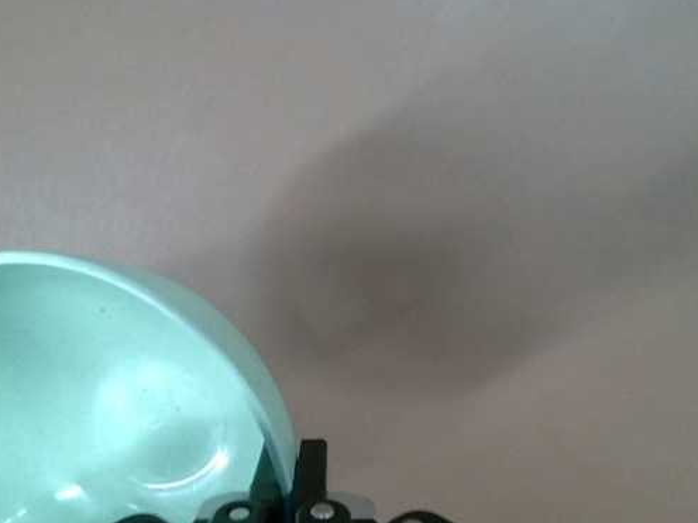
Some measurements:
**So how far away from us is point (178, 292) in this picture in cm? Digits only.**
15.8

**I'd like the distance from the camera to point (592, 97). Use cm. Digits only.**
24.7

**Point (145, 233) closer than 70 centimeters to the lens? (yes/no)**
Yes

